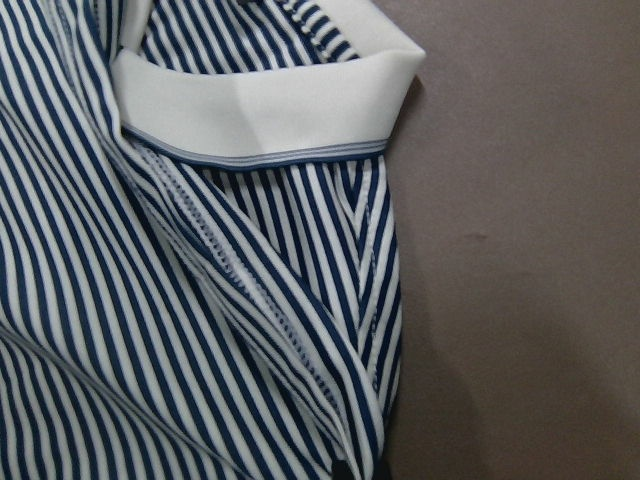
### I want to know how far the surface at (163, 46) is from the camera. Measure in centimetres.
20.2 centimetres.

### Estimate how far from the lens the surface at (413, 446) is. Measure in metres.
0.158 metres.

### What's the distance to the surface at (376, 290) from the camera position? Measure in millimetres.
164 millimetres.

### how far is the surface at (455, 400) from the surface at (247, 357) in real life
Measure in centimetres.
7.4 centimetres.

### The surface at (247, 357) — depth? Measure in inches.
6.6 inches.

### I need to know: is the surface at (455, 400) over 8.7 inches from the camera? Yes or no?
No.

